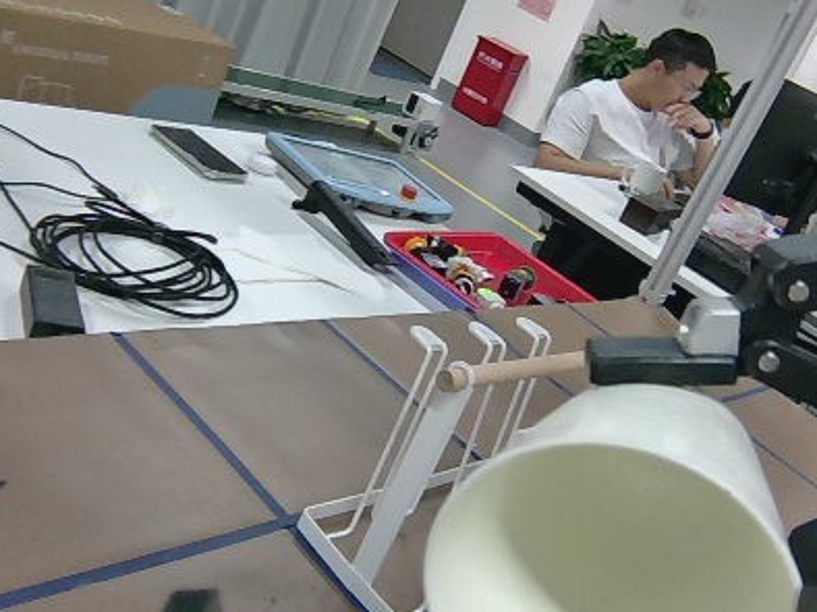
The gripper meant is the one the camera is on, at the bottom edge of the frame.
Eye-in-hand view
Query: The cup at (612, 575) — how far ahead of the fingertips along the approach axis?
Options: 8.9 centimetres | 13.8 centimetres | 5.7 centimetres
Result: 8.9 centimetres
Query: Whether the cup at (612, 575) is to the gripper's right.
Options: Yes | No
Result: Yes
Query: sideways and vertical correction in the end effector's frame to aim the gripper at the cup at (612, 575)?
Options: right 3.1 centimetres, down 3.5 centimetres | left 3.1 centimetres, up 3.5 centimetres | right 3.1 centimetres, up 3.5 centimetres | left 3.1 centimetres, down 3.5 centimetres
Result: right 3.1 centimetres, down 3.5 centimetres
